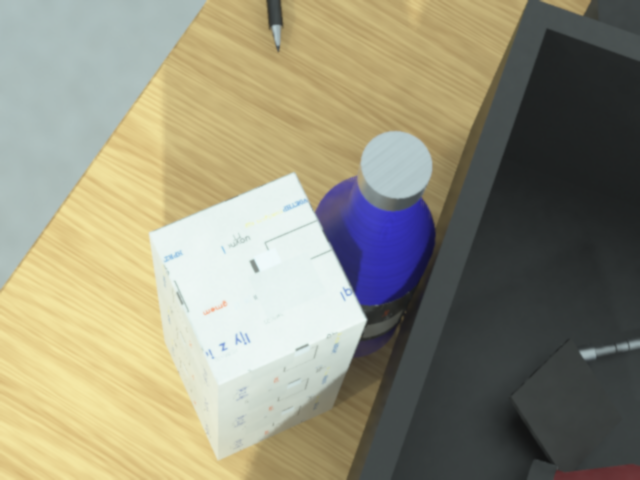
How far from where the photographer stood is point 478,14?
0.891m

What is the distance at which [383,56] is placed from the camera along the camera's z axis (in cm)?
87.8

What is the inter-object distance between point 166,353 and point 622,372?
0.847 feet

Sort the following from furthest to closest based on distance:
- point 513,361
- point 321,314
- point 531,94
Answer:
1. point 513,361
2. point 531,94
3. point 321,314

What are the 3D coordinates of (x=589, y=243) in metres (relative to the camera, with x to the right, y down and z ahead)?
(0.157, 0.002, 0.847)

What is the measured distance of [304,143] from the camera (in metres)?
0.858

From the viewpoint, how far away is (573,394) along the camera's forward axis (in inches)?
31.50

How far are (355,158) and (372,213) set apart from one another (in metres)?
0.229

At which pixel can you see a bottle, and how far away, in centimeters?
(382, 231), 64.6 centimeters

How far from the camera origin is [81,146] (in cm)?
176.8

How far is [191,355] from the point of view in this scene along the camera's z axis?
2.218ft

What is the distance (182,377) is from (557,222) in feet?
0.777

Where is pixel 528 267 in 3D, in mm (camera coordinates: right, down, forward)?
(120, 16, 840)

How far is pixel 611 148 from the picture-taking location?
79.7cm

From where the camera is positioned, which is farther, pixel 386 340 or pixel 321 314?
pixel 386 340

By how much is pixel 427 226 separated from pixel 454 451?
17.6 cm

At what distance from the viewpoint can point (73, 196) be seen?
838 millimetres

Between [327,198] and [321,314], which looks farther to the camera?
[327,198]
